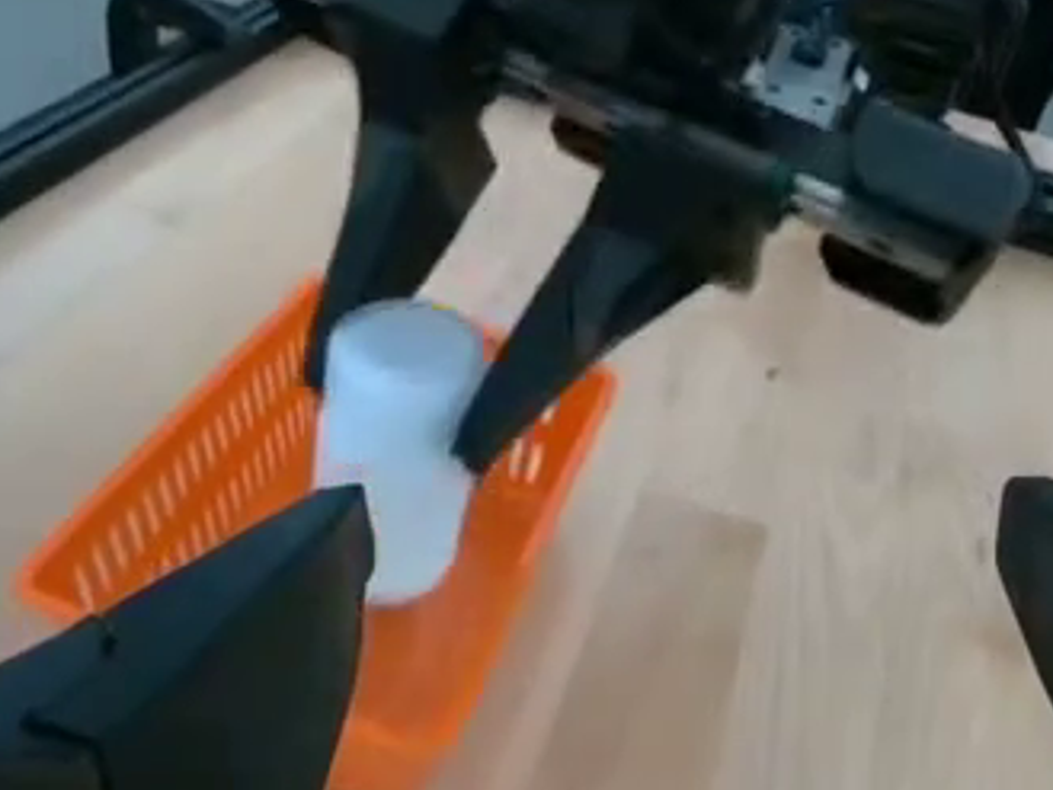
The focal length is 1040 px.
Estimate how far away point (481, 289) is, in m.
0.472
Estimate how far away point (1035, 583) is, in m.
0.099
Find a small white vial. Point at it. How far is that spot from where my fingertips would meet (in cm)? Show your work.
Where the fingertips would meet: at (690, 515), depth ≈ 11.0 cm
Small white vial: at (401, 458), depth ≈ 20.8 cm
Forward = object depth - fingertip depth = 20.8 - 11.0 = 9.8 cm
Right of the fingertips ≈ -4.9 cm
Down from the fingertips ≈ 0.6 cm
Distance = √(forward² + right² + down²) = √(9.8² + (-4.9)² + 0.6²) = 11.0 cm
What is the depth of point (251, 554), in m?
0.086
